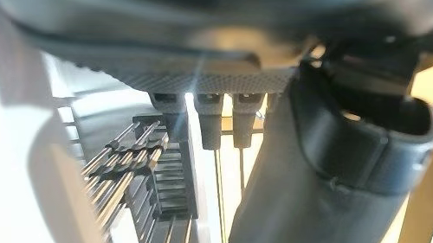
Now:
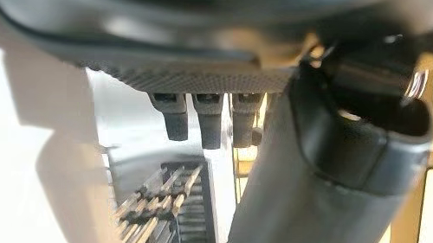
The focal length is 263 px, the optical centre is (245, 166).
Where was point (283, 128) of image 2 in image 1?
on the gripper
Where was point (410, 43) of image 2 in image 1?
on the gripper
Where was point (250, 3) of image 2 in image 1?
on the gripper
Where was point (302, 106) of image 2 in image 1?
on the gripper
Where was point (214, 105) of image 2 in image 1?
on the gripper
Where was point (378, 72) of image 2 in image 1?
on the gripper
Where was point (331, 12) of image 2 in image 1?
on the gripper
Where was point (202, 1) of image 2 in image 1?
on the gripper
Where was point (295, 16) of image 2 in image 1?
on the gripper
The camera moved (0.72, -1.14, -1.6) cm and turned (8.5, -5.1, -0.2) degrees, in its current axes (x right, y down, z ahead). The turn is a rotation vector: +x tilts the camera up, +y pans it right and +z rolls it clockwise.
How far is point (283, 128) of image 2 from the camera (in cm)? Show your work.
In image 1: it moves with the camera, so can't triangulate
Depth by eye ≈ 6.0 cm
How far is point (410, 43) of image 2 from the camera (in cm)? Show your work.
In image 1: it moves with the camera, so can't triangulate
Depth by eye ≈ 5.4 cm
